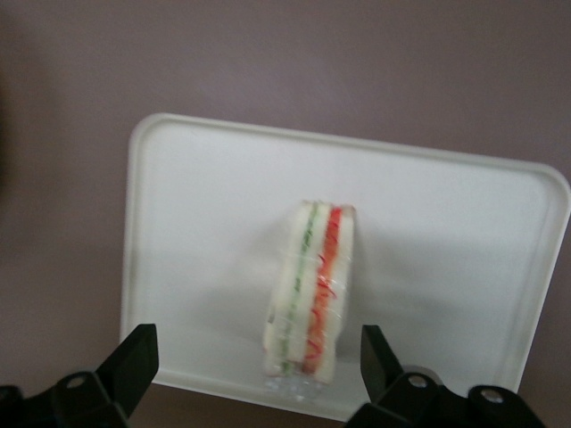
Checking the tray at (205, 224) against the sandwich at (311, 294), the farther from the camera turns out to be the tray.
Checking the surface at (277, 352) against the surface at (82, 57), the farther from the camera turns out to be the surface at (82, 57).
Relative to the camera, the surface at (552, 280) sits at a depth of 30.2 cm.
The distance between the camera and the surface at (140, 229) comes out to 33.6 cm.
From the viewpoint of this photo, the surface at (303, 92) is 30.0 cm away.
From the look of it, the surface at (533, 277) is 30.3 cm from the camera.
